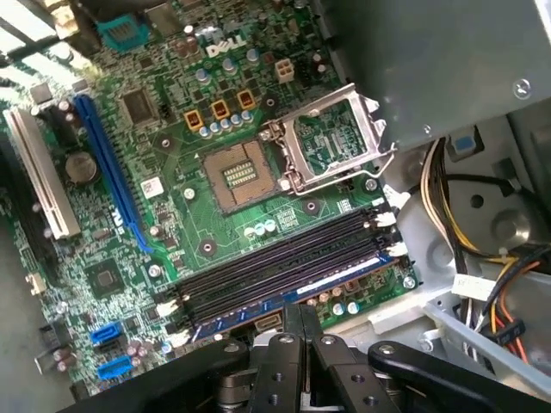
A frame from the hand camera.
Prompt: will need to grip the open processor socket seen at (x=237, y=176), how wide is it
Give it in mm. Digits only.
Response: 41

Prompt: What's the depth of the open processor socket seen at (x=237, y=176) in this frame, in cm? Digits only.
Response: 22.8

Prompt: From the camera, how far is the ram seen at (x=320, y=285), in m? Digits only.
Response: 0.204

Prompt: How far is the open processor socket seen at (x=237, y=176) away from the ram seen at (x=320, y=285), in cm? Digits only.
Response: 8.9

